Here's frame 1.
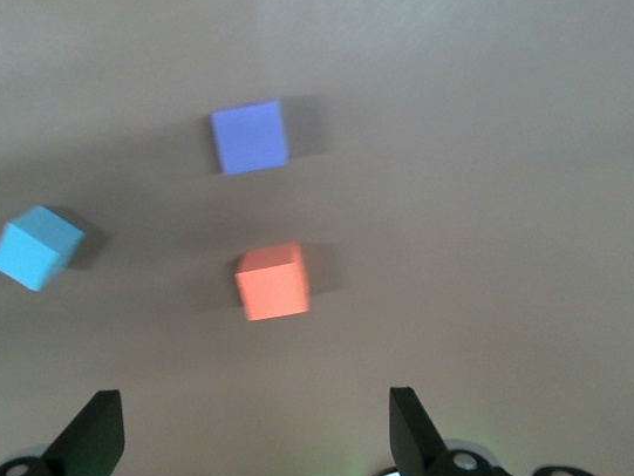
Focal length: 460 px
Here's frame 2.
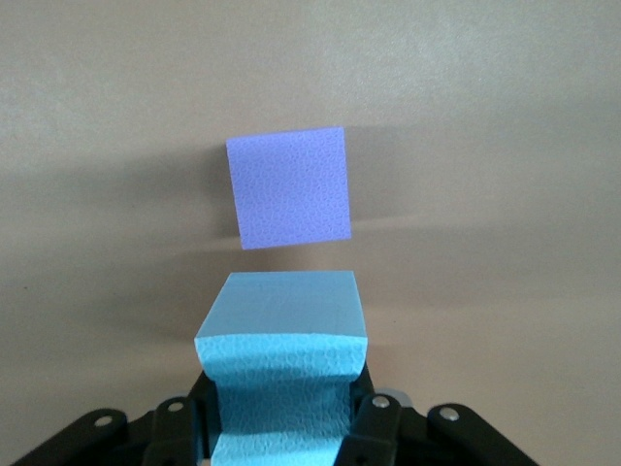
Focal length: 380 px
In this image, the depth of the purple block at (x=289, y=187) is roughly 188 mm.
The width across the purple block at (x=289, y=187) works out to 58 mm.
